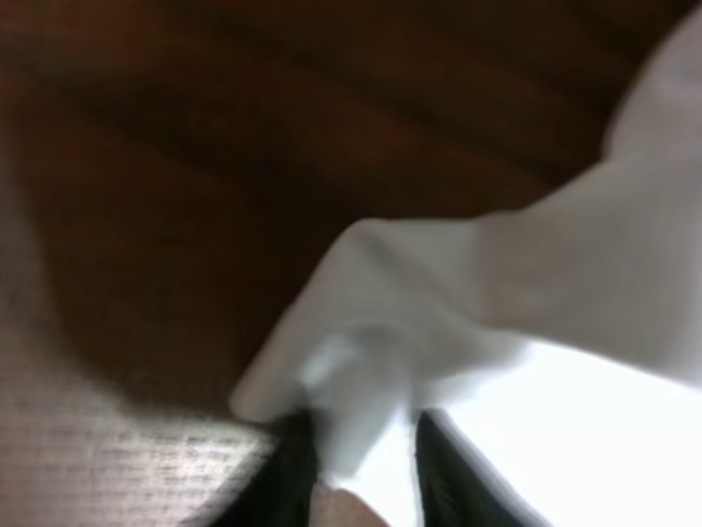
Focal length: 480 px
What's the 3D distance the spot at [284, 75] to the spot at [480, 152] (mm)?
About 36 millimeters

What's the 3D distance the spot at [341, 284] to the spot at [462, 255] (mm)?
About 27 millimeters

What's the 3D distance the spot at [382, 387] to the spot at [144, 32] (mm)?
About 73 millimeters

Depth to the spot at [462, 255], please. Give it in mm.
About 98 millimeters

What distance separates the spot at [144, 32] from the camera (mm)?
About 63 millimeters

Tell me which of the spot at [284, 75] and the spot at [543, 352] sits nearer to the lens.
The spot at [284, 75]

